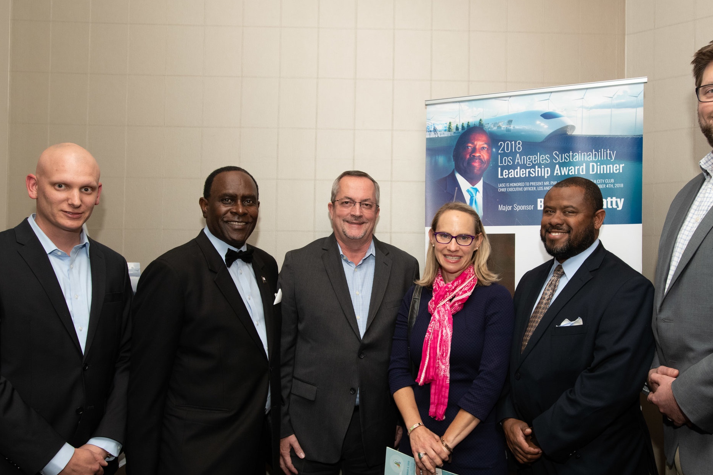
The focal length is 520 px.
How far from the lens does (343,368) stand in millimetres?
2499

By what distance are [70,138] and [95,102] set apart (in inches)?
11.7

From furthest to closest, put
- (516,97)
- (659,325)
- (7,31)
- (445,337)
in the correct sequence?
(7,31) > (516,97) > (445,337) > (659,325)

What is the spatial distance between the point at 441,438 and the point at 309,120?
2.30m

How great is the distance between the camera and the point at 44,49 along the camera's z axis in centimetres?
373

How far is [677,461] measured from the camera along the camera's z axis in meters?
1.83

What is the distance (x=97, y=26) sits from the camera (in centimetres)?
372

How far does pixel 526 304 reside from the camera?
2.34m

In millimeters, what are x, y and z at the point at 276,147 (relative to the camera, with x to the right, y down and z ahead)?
(-536, -614, 3641)

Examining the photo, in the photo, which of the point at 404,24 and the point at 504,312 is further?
the point at 404,24

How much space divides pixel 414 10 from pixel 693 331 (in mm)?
2800

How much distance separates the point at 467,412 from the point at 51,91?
11.2 ft

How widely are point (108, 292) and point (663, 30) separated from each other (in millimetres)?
3618

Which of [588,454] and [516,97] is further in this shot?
[516,97]

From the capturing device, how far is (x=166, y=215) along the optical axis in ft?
12.0

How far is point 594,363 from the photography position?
2.01 metres

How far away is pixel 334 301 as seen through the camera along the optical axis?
2572 mm

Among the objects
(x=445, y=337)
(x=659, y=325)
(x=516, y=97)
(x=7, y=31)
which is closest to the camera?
(x=659, y=325)

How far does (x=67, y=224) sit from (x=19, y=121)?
1.95 meters

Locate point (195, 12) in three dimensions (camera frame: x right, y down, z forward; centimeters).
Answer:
(-108, -153, 370)

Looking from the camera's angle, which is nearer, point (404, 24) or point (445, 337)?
point (445, 337)

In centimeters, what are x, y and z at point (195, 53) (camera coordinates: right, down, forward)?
(-109, -125, 369)

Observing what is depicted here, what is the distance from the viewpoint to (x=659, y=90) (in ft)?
10.8
